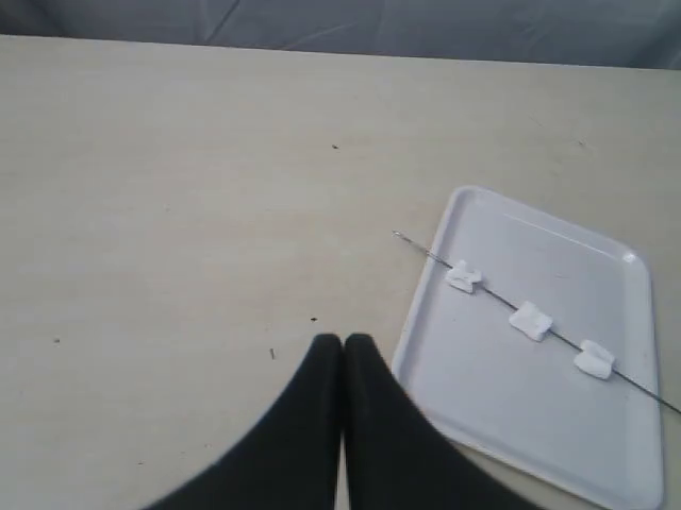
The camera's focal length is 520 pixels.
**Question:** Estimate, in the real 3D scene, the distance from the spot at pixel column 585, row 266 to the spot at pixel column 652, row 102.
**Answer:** 39.7 centimetres

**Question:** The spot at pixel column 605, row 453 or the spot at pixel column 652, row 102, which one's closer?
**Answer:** The spot at pixel column 605, row 453

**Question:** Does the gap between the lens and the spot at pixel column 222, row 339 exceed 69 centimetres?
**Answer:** No

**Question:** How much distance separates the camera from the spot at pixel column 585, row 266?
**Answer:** 48.3 centimetres

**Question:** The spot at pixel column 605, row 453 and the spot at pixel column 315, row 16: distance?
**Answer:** 65.3 centimetres

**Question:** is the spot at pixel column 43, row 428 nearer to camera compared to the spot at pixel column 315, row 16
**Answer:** Yes

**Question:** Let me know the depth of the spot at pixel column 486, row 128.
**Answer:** 61.7 centimetres

